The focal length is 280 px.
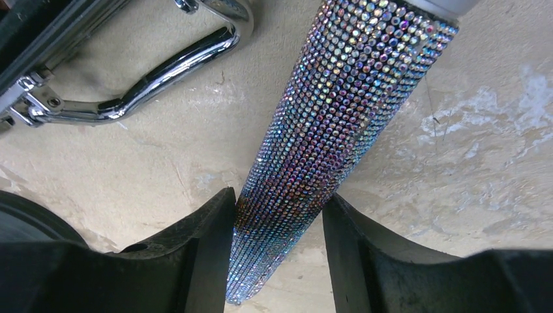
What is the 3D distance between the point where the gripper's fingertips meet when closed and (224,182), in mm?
43

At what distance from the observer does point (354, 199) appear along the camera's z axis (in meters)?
0.164

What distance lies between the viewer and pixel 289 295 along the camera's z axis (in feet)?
0.792

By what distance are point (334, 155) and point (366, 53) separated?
0.037 m

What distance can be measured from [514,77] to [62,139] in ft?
0.774

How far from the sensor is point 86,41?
130mm

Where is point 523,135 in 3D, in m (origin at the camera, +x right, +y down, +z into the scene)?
(0.108, -0.011, 0.125)

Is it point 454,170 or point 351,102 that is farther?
point 454,170

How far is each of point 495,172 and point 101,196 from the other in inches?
9.60

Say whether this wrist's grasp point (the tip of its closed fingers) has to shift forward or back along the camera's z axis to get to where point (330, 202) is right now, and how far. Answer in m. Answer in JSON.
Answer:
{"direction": "back", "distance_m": 0.022}

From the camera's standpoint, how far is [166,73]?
0.401ft

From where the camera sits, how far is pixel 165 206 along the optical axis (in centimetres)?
19.6

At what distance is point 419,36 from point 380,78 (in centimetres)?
1.4

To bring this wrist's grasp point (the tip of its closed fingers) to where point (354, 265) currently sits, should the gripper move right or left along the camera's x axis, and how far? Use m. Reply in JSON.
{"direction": "right", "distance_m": 0.025}

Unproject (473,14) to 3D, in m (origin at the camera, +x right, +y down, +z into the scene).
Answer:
(0.069, -0.052, 0.101)

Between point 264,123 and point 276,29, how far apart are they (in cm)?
4.5

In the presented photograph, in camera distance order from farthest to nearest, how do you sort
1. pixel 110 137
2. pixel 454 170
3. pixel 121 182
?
pixel 121 182 > pixel 110 137 > pixel 454 170

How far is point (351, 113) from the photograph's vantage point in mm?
91

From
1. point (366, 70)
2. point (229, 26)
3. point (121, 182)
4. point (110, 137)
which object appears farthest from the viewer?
point (121, 182)

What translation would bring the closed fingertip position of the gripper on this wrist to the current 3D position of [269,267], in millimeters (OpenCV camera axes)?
(-5, 31, 3)

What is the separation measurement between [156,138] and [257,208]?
7.7 cm

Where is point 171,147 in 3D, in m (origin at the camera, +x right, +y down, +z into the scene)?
(-0.063, -0.008, 0.162)

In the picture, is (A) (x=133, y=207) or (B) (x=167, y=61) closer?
(B) (x=167, y=61)

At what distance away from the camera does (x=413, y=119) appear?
12.8cm

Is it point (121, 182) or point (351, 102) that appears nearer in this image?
point (351, 102)

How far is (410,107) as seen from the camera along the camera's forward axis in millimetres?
125

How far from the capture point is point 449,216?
160 mm
